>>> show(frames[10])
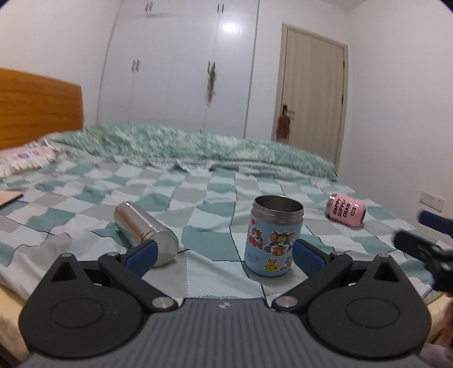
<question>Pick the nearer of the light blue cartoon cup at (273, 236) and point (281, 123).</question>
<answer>The light blue cartoon cup at (273, 236)</answer>
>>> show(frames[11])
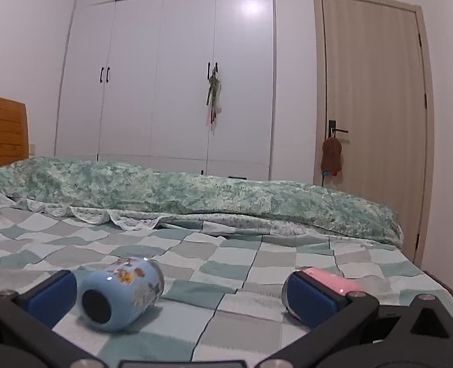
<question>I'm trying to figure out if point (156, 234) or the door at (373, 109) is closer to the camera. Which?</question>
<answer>Point (156, 234)</answer>
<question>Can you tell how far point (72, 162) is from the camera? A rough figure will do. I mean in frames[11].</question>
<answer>1308 mm</answer>
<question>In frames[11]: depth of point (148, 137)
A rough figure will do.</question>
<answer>2304 mm</answer>
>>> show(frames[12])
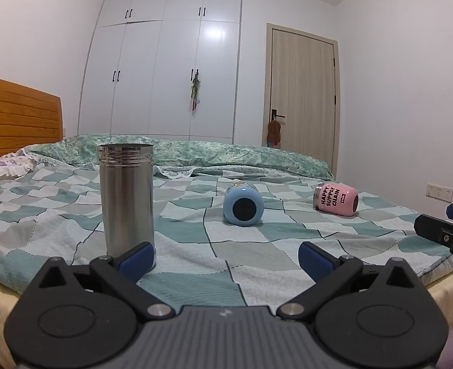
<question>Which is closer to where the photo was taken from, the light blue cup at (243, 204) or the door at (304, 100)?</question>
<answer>The light blue cup</answer>
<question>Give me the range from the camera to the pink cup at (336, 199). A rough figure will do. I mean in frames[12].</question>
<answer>547 mm</answer>
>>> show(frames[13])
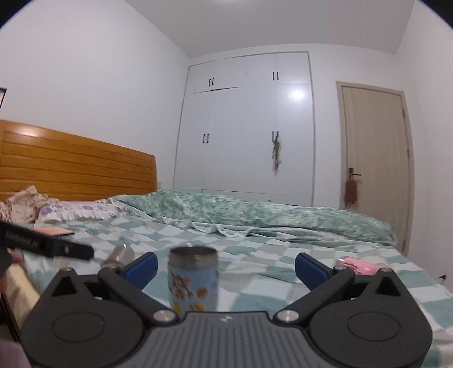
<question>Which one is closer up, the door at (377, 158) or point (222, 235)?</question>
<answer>Point (222, 235)</answer>
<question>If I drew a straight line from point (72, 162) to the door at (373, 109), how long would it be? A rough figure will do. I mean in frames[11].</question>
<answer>1931 mm</answer>
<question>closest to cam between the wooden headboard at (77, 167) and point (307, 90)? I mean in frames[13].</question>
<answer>The wooden headboard at (77, 167)</answer>
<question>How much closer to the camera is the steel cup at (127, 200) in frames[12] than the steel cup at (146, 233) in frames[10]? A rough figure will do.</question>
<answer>56 mm</answer>
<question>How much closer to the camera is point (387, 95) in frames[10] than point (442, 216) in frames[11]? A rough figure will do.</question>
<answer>382 mm</answer>
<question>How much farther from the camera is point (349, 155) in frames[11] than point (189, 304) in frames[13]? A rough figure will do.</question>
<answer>1830 mm</answer>
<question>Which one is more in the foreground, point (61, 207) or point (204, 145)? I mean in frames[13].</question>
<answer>Point (61, 207)</answer>
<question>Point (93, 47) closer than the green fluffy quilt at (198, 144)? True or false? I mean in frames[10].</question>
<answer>False</answer>
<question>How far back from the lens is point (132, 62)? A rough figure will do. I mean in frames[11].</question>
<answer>2307 mm</answer>
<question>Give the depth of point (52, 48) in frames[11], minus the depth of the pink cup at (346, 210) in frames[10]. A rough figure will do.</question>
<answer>1675 mm</answer>
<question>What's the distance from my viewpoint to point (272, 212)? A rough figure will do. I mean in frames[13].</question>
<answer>1112 mm</answer>
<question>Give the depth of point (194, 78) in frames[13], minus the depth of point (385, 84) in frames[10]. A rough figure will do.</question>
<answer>1152 mm</answer>
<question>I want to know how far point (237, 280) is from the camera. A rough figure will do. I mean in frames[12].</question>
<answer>232 mm</answer>
